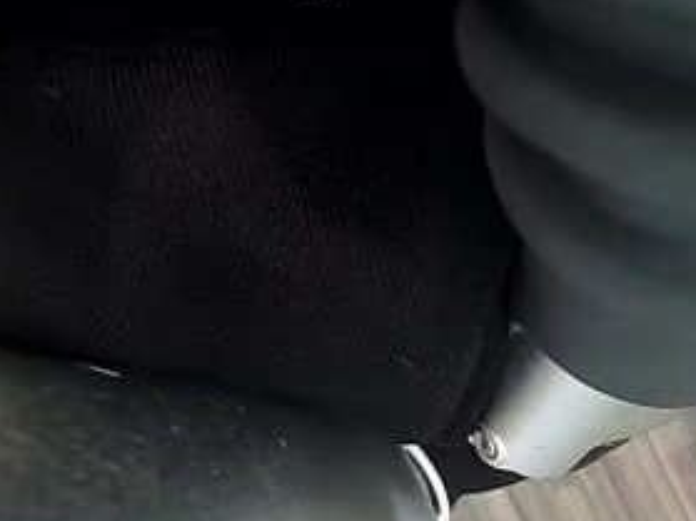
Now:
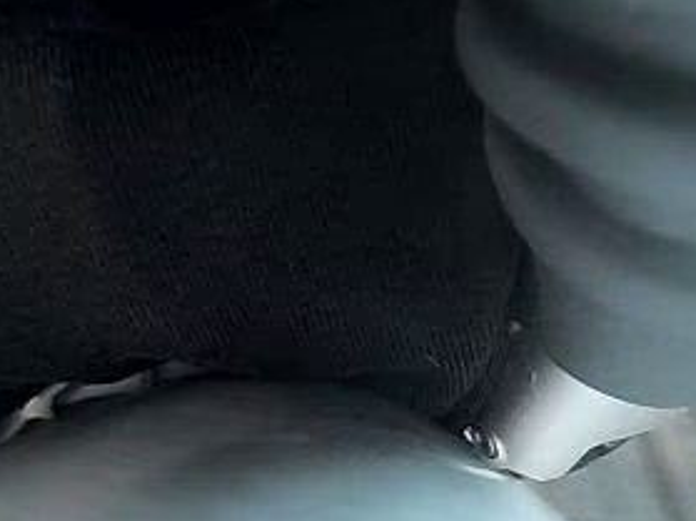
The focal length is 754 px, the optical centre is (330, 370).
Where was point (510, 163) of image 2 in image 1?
on the gripper
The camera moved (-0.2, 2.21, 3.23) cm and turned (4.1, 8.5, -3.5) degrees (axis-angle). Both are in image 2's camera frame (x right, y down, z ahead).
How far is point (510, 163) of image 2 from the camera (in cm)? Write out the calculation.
In image 1: it moves with the camera, so can't triangulate
Estimated depth ≈ 6.8 cm
